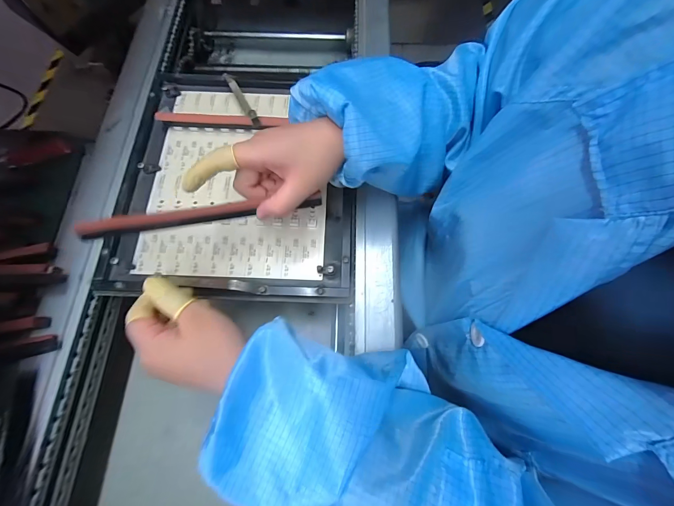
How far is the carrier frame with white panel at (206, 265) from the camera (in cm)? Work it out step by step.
Edges: (88, 234), (352, 234)
Real span: about 32.1 cm
Span in pixels = 352 - 88 = 264 px
Focal length: about 300 px
Depth = focal length * real span / span in pixels = 300 * 32.1 / 264 = 36.5 cm
